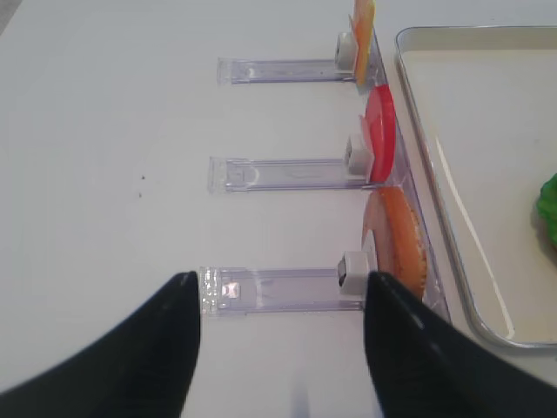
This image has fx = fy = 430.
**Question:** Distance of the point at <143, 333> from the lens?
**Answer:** around 8 centimetres

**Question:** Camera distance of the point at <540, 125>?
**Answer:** around 37 centimetres

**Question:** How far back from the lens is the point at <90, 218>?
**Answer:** around 36 centimetres

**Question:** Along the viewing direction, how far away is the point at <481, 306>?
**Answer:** around 28 centimetres

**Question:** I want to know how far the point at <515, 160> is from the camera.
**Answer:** around 35 centimetres

